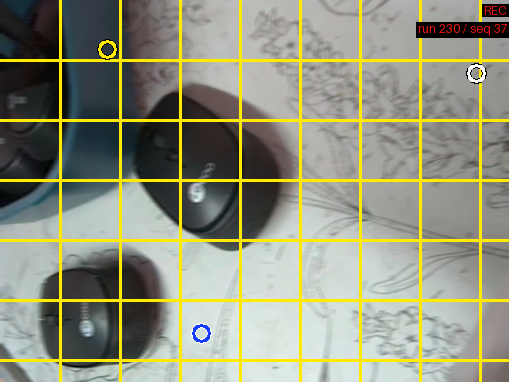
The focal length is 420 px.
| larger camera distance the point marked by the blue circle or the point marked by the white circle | the point marked by the blue circle |
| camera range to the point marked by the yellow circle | 243 millimetres |
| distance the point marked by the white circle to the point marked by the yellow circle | 189 millimetres |
